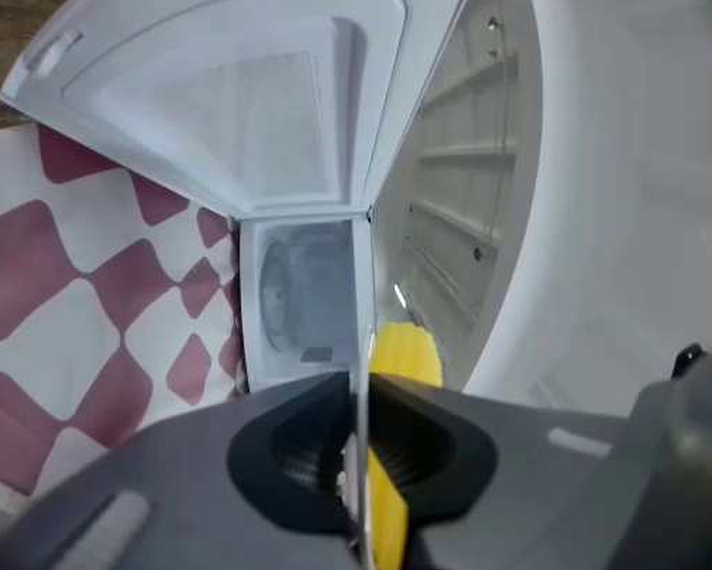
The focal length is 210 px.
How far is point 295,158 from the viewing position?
0.589ft

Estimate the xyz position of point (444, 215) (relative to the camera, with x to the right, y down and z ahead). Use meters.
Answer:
(1.853, -1.428, 4.093)

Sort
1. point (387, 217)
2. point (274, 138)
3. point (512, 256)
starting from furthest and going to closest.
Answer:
point (387, 217) > point (512, 256) > point (274, 138)

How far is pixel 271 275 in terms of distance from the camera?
372 mm

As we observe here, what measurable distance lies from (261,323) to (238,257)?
132 mm

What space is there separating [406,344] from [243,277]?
320 mm

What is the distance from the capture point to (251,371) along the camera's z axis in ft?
1.137

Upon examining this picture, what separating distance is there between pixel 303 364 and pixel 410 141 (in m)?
5.676

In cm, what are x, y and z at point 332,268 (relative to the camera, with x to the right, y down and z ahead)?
(-4.3, -2.9, 37.6)

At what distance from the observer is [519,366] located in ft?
6.606

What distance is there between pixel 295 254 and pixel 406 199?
5.577m

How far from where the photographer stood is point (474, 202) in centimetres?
333.1

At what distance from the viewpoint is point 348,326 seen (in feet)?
1.229

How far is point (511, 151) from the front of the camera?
225.5 cm

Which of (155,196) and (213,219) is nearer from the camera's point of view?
(155,196)

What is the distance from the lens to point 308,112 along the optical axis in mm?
115

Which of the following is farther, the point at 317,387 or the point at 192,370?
the point at 192,370

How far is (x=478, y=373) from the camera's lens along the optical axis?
189.3 cm

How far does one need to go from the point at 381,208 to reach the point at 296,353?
552.7 centimetres

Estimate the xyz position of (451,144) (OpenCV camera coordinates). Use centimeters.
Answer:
(193.1, -275.1, 351.2)

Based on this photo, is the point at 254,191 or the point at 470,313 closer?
the point at 254,191

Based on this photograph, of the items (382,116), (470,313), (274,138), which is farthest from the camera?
(470,313)

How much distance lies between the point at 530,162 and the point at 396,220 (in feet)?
15.380
